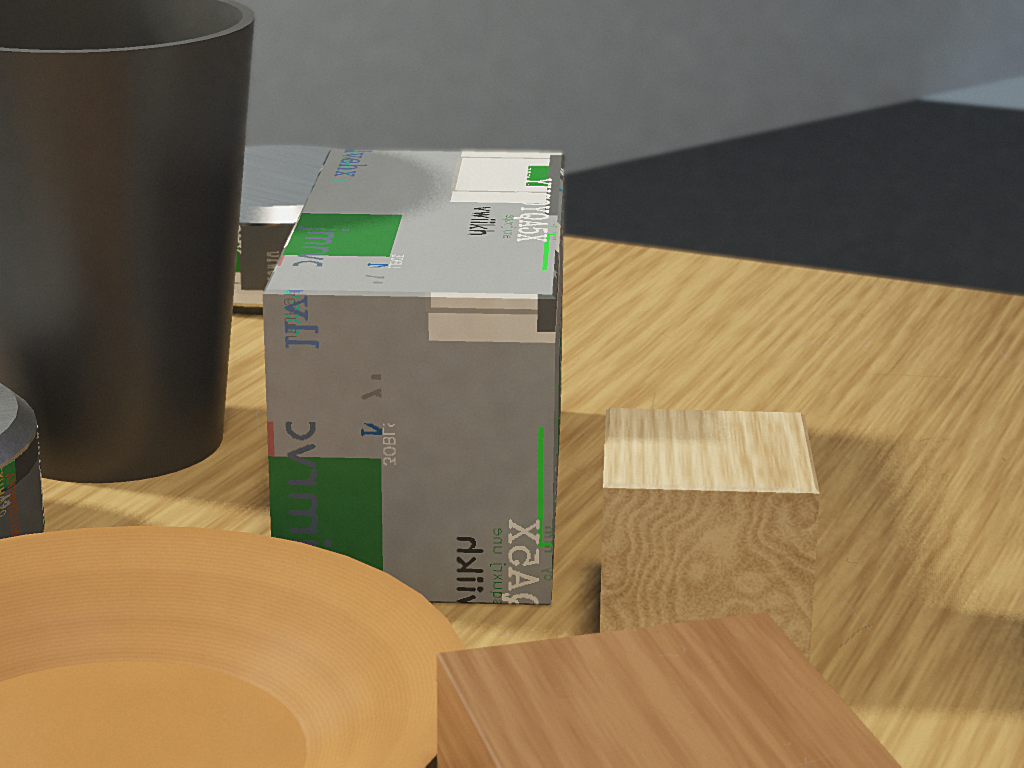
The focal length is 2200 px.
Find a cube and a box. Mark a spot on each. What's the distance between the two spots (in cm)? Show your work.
Cube: at (708, 519), depth ≈ 45.1 cm
Box: at (422, 370), depth ≈ 47.7 cm
Gap across the image ≈ 6.7 cm
Depth gap = 47.7 − 45.1 = 2.6 cm
Distance = √(gap across the image² + depth gap²) = √(6.7² + 2.6²) = 7.2 cm
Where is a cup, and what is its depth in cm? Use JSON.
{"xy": [121, 226], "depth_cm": 53.1}
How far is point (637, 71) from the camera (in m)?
4.489
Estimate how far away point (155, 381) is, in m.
0.553
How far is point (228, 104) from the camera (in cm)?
54.0
